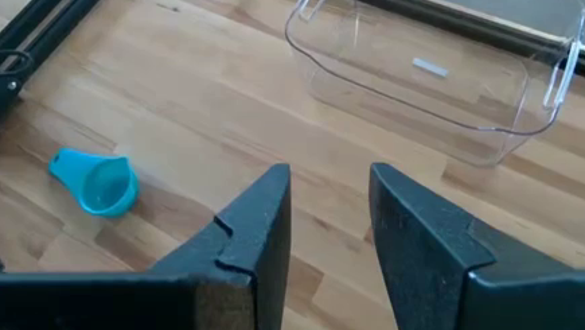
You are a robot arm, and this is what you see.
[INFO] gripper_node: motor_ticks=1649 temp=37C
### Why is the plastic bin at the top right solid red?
It isn't red; it's clear.

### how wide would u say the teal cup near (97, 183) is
Looks like 6.2cm.

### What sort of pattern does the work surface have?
It has a wood-grain pattern made of strips in lighter and darker brown tones.

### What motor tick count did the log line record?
The log line recorded 1649 motor ticks.

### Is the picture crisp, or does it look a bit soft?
The picture looks a bit soft, without much fine detail.

